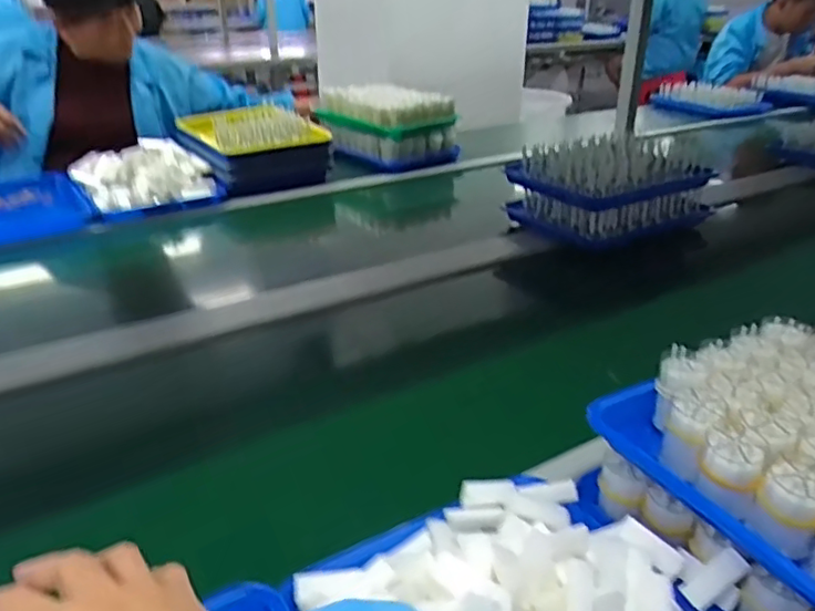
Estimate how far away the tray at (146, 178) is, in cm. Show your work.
Opposite edges: (76, 185), (210, 166)
Real span ~ 26.7 cm
Apparent span = sqrt((210 - 76)**2 + (185 - 166)**2) = 135 px
Focal length ~ 660 px
Distance from the camera = focal length * real span / apparent span = 660 * 26.7 / 135 = 130.5 cm
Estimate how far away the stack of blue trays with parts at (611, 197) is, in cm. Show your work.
Opposite edges: (505, 174), (715, 174)
Real span ~ 38.2 cm
Apparent span = 715 - 505 = 210 px
Distance from the camera = focal length * real span / apparent span = 660 * 38.2 / 210 = 120.1 cm
